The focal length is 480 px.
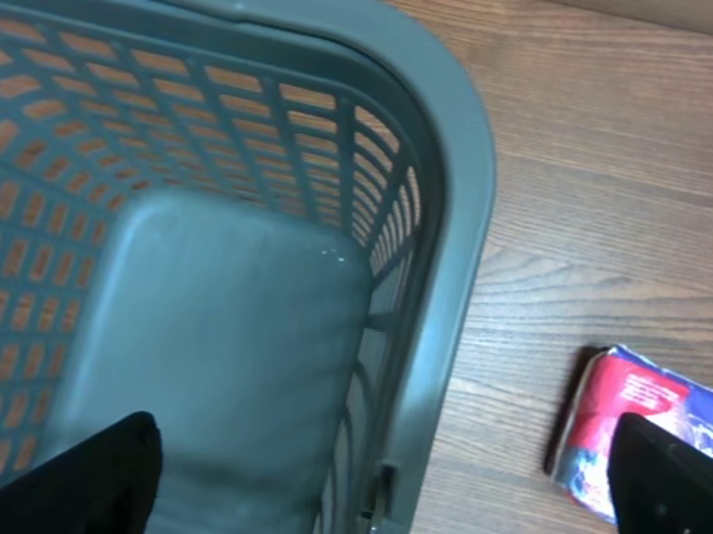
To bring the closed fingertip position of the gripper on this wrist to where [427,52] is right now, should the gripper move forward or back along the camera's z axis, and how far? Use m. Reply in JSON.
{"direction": "forward", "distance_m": 0.071}

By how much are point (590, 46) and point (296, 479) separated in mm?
482

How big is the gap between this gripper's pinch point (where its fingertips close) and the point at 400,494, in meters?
0.07

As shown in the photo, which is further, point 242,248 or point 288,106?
point 242,248

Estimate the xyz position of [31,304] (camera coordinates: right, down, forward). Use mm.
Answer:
(-241, 28, 366)

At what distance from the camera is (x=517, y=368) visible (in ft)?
1.39

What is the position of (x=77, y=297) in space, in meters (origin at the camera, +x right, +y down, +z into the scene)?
(-0.232, 0.025, 0.409)

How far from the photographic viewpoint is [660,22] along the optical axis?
0.46 m

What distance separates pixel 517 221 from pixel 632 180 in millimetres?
116

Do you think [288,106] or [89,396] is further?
[89,396]

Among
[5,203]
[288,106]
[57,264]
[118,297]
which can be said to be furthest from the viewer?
[118,297]

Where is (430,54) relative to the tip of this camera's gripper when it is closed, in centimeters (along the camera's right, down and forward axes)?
(2.2, -10.8, 7.1)

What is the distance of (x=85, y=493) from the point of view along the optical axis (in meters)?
0.07

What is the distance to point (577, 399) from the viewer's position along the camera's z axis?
39.8 centimetres

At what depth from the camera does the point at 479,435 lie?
0.42 m

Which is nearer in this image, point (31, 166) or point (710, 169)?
point (31, 166)

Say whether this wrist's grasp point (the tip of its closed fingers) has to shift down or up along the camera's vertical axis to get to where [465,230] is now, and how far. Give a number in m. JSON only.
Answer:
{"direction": "up", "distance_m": 0.046}

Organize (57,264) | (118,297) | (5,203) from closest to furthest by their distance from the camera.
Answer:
(5,203) < (57,264) < (118,297)

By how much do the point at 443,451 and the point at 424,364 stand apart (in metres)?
0.30

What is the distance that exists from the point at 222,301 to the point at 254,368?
2.50 inches

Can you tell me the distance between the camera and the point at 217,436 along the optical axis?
402 millimetres

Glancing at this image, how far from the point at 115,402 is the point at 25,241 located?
151mm

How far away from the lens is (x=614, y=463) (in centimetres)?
8.4

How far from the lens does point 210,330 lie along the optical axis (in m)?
0.41

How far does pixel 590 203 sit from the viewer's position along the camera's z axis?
43.8 centimetres

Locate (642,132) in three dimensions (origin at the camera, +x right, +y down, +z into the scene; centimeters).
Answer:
(27.2, -12.8, 44.5)

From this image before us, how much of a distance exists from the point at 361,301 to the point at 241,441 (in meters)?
0.15
